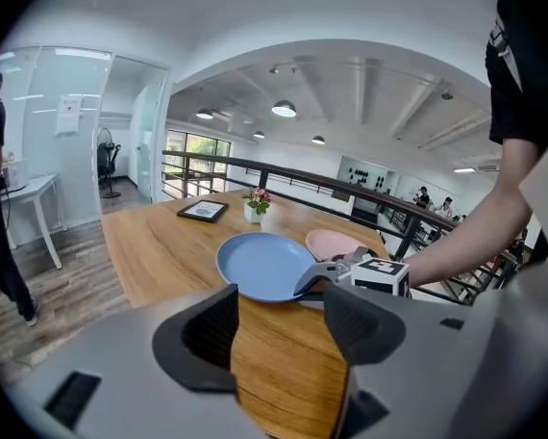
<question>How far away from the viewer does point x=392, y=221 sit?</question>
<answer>About 389.0 cm.</answer>
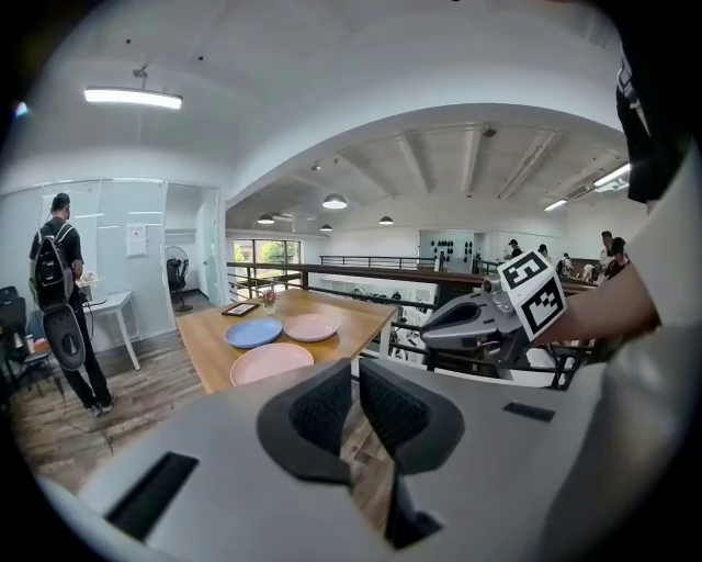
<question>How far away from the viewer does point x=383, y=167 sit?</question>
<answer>About 401.3 cm.</answer>
